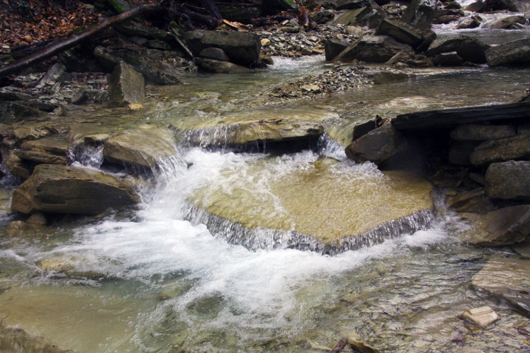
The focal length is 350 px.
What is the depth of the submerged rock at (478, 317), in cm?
258.6
